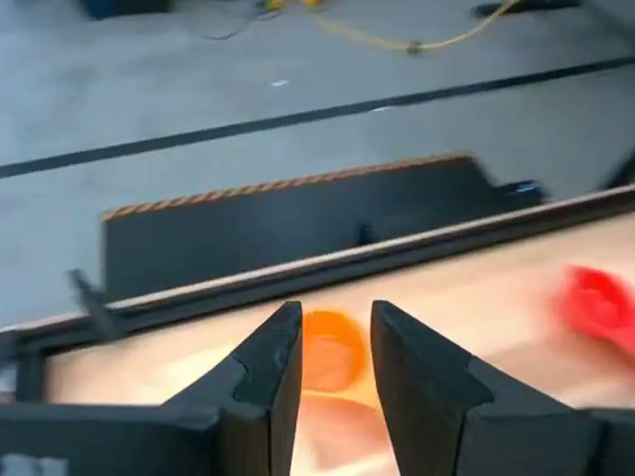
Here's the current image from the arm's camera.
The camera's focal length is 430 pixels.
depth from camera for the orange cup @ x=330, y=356 Around 36.7 cm.
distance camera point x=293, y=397 Around 7.9 cm.
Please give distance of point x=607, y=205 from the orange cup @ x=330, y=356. Around 37.4 cm.
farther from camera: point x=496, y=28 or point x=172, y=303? Point x=496, y=28.
